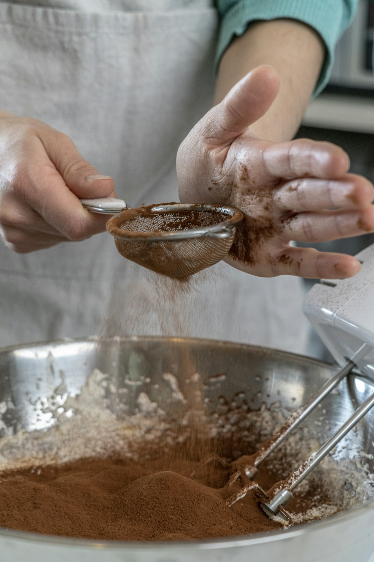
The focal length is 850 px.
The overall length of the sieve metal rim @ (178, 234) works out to 8 cm.
